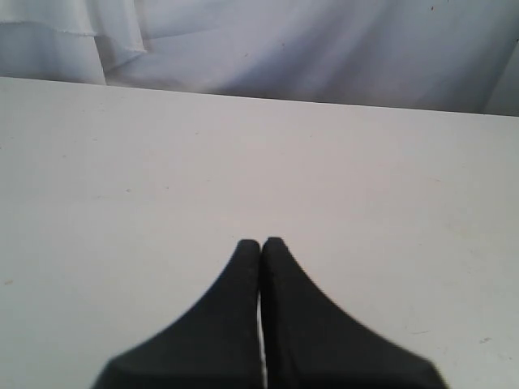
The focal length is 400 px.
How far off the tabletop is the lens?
~0.268 metres

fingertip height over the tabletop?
~0.175 metres

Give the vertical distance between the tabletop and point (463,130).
~0.000 metres

